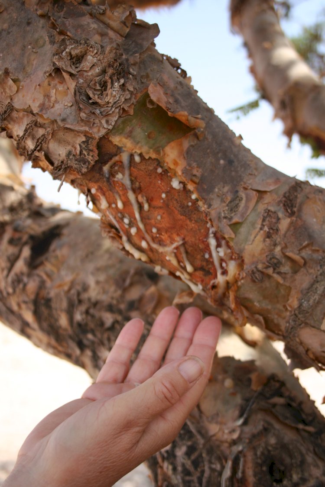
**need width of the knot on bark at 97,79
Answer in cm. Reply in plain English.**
In reality, the knot on bark at 97,79 is 4.9 cm wide.

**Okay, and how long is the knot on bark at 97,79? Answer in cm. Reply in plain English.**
The estimated length of the knot on bark at 97,79 is 7.0 cm.

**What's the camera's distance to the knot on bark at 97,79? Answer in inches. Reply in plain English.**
From the viewpoint of this photo, the knot on bark at 97,79 is 17.6 in away.

